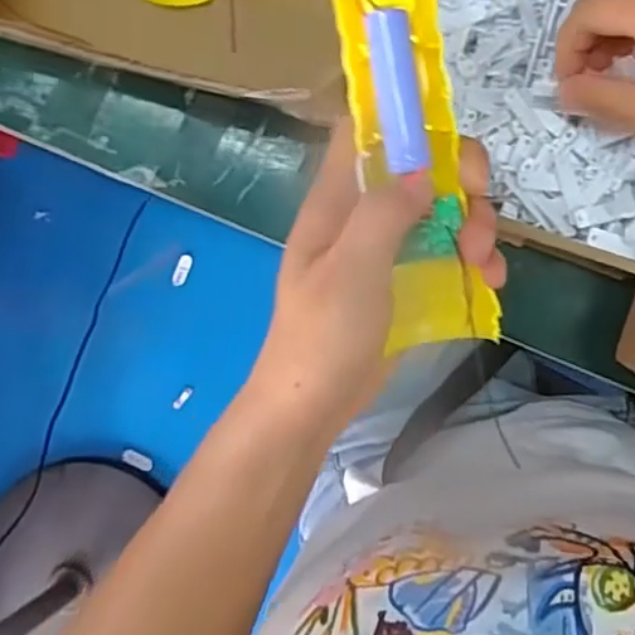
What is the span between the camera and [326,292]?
27.0cm

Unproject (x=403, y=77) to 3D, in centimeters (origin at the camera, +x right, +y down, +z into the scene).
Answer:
(3.6, -9.8, 27.2)

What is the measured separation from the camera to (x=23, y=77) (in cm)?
45.1

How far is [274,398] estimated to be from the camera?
0.290 metres

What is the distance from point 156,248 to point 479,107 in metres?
0.814

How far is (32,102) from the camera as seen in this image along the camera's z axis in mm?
452

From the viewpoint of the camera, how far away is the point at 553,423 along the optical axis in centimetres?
45.9

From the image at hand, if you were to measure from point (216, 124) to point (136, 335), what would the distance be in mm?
729

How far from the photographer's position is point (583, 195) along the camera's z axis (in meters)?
0.330

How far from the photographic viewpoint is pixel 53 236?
125.6 cm

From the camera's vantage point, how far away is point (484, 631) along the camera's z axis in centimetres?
23.7

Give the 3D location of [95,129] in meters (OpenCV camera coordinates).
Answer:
(-0.131, -0.119, 0.448)

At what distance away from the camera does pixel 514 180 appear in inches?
13.16

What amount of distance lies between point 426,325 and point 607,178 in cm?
12.6

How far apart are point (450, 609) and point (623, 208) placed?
20.4 cm

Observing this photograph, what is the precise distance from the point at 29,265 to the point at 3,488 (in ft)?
1.190

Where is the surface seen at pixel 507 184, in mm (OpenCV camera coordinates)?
(96, -68, 335)
